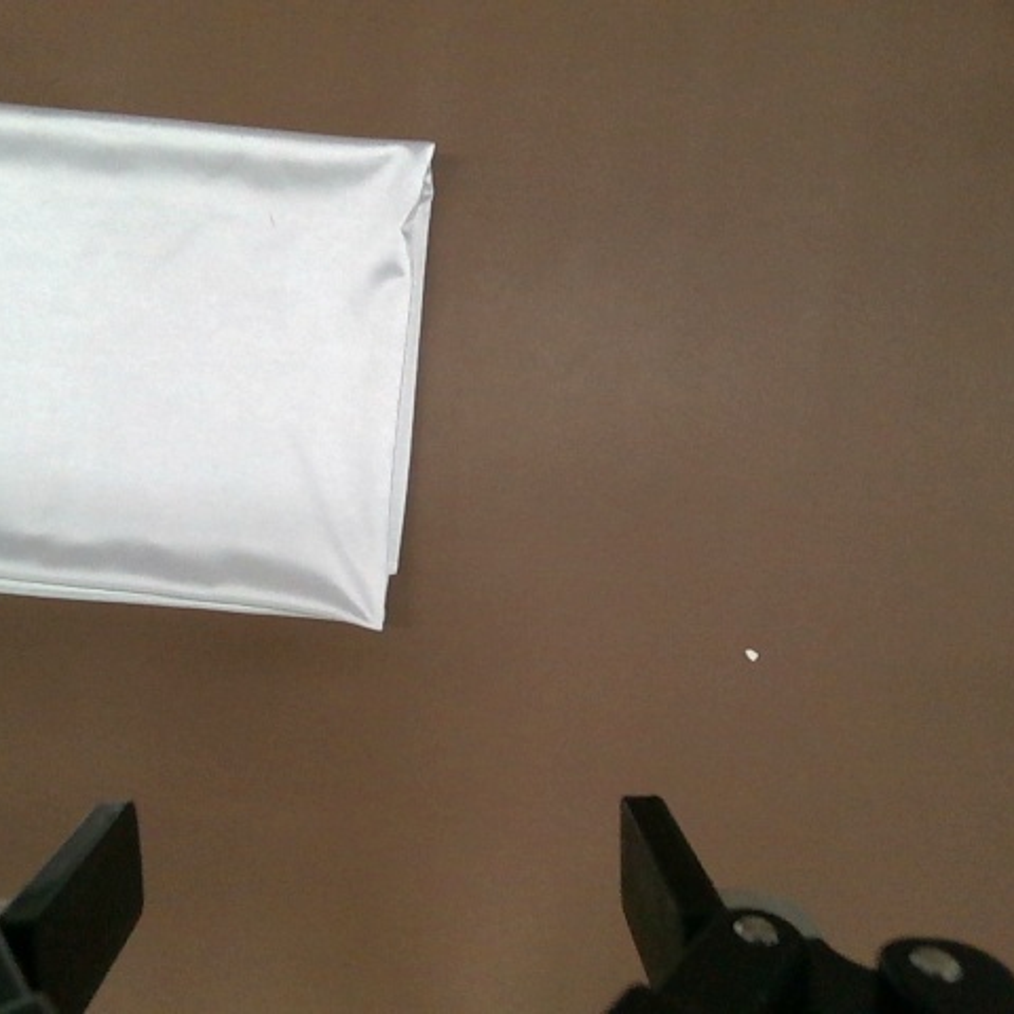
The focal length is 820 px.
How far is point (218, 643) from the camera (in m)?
0.62
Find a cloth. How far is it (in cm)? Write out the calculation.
Location: (81, 353)
Edge pixels: (53, 594), (96, 114)
Size in the image = √((96 - 53)² + (594 - 114)²) = 482 px
Real size ≈ 35.0 cm
Depth = focal length · real size / size in the image = 820 · 35.0 / 482 = 59.5 cm
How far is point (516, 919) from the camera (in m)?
0.65
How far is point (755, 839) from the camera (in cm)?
64.2
